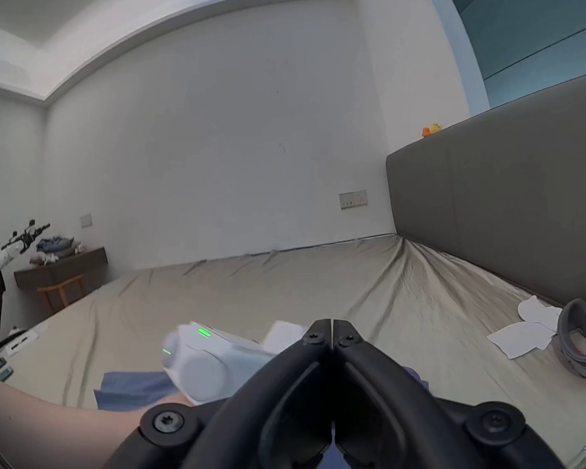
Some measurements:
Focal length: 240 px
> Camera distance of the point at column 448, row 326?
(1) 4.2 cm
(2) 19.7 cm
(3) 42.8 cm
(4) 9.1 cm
(3)
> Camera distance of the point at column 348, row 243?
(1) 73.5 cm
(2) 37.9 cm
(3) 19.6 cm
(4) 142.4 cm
(4)
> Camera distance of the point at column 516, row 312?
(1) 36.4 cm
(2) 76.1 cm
(1)
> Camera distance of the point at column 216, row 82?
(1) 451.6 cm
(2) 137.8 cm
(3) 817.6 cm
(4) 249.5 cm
(2)
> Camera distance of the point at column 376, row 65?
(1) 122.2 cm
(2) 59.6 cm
(1)
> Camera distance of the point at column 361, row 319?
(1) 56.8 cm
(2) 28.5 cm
(1)
